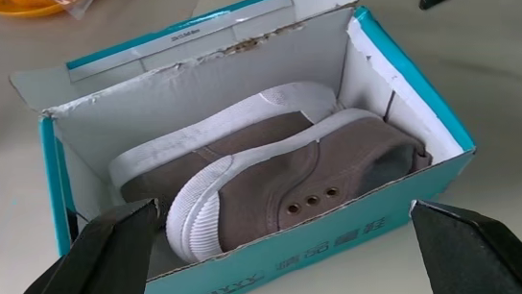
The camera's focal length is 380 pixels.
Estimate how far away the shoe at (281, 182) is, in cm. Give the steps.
Physical span ≈ 15.1 cm
Edge pixels: (166, 227), (405, 134)
Span in pixels = sqrt((405 - 166)^2 + (227 - 134)^2) = 256 px
Depth = focal length * physical span / span in pixels = 380 * 15.1 / 256 = 22.4 cm
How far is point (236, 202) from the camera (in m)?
0.219
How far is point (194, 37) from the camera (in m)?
0.320
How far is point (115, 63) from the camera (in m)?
0.316
